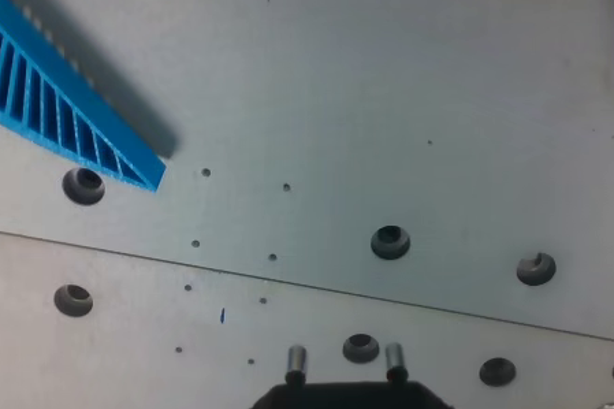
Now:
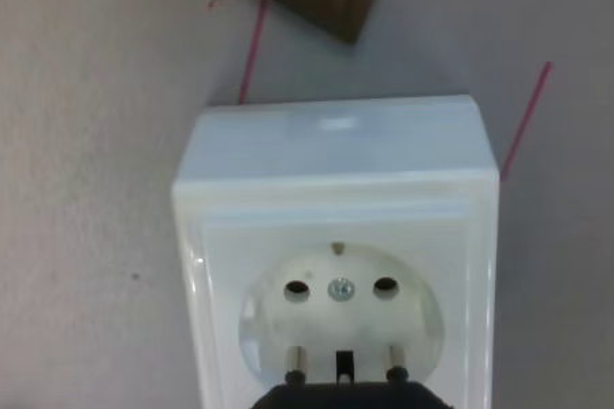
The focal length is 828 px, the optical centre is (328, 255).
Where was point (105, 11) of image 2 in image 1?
out of view
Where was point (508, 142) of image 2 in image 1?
out of view
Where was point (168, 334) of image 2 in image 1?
out of view
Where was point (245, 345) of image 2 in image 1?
out of view
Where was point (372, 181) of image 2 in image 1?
out of view
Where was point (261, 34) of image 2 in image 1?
out of view
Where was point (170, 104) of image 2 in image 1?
out of view
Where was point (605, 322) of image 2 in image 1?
out of view
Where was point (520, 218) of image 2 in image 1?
out of view
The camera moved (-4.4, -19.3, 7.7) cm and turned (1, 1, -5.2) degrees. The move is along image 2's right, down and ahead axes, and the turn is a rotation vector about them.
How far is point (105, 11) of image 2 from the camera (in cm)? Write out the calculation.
Same point in image 1: out of view, so can't triangulate
Estimated depth ≈ 18.4 cm
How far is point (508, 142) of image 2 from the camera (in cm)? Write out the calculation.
Same point in image 1: out of view, so can't triangulate
Estimated depth ≈ 19.5 cm
